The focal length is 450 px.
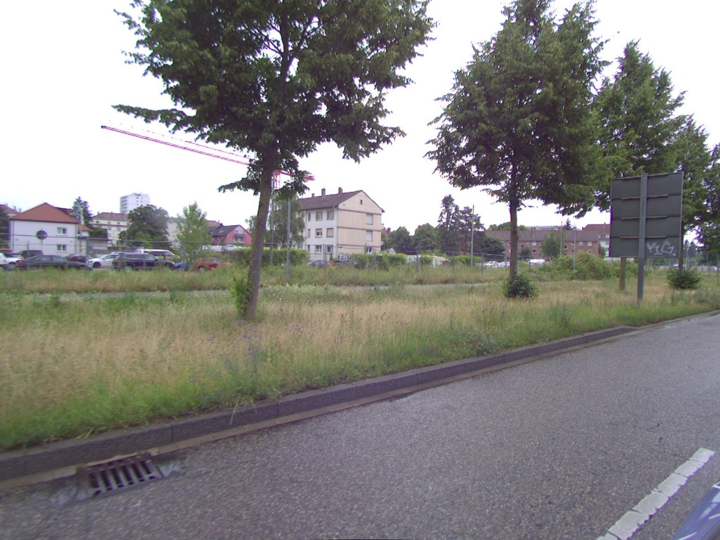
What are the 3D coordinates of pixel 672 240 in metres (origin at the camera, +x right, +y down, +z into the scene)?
(11.33, -1.05, 16.00)

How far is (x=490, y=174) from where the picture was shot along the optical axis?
1430 cm

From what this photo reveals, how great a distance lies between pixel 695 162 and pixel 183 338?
3098 cm

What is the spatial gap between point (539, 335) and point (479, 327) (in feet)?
4.91

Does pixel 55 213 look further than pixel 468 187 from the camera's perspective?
Yes

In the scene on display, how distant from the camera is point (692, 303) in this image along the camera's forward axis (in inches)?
615

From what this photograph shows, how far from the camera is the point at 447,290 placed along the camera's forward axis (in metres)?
17.3

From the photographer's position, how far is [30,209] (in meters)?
72.6

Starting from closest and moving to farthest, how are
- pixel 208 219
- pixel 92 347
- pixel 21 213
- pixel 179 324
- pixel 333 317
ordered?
pixel 92 347 < pixel 179 324 < pixel 333 317 < pixel 208 219 < pixel 21 213

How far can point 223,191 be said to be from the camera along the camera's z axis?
10873 millimetres

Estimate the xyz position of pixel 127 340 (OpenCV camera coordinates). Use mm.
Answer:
(-3352, 985, 6519)

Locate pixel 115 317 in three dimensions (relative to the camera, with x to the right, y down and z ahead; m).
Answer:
(-4.87, 0.90, 9.02)

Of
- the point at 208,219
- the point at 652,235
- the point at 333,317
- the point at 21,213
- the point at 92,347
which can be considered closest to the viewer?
the point at 92,347

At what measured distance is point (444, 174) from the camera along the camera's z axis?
14.6m

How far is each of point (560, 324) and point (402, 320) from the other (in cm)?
353

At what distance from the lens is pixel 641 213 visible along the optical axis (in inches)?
660

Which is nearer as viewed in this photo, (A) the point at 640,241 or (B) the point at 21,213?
(A) the point at 640,241

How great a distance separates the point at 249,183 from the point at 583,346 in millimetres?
7946

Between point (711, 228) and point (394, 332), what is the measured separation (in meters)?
38.9

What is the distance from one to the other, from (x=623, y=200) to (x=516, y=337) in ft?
41.4

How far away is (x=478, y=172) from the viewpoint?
601 inches

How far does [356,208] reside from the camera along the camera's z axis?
74.4 meters

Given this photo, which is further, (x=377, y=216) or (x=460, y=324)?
(x=377, y=216)
